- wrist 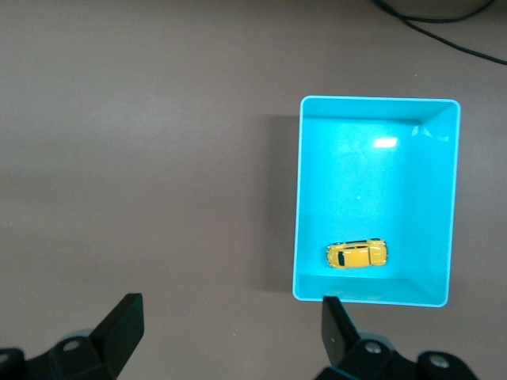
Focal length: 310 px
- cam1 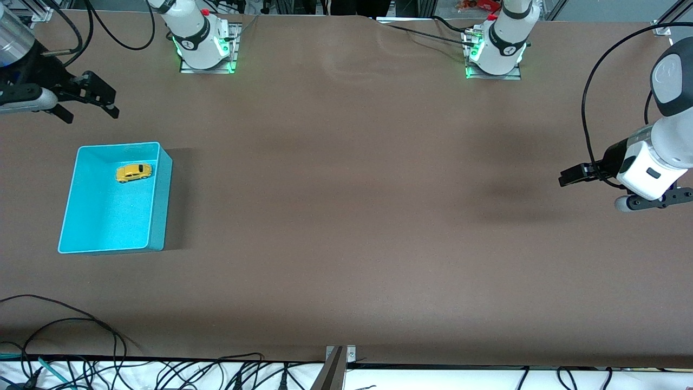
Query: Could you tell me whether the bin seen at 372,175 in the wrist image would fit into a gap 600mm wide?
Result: yes
